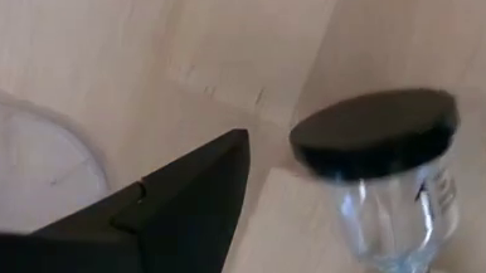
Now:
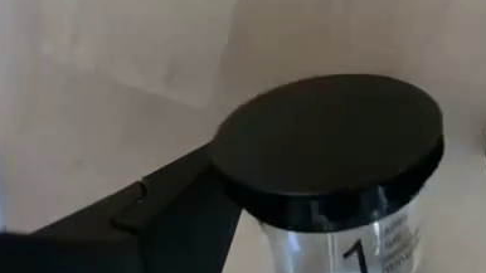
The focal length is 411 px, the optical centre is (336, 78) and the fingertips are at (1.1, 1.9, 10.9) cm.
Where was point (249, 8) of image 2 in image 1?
[329, 49]
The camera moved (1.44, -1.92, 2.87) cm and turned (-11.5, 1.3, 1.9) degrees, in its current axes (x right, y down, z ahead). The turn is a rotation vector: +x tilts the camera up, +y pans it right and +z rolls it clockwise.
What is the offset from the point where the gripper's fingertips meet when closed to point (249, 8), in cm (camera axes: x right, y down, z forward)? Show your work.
In image 1: (329, 49)
Lens distortion: small
With the camera's turn undone = (329, 49) rotated by (11.5, -1.3, -1.9) degrees = (317, -36)
Disparity in x = 317 − 249 = 68 px
Pixels from centre = 317 − 336 = -19 px
Depth = (focal length × move right − pixels from centre × move ahead) ÷ disparity = (411 × 1.44 − (-19) × 2.87) ÷ 68 = (591.84 − (-54.53)) ÷ 68 = 646.37 ÷ 68 = 9.5 cm
Right of the camera = (x − centre x) × depth ÷ focal length = (249 − 336) × 9.5 ÷ 411 = -2.0 cm
Down from the camera = (y − centre y) × depth ÷ focal length = (8 − 78) × 9.5 ÷ 411 = -1.6 cm
From the fingertips = (right, down, depth) − fingertips = (-2.0, -1.6, 9.5) − (1.1, 1.9, 10.9) = (-3.1, -3.5, -1.4) cm
Between the fingers? no
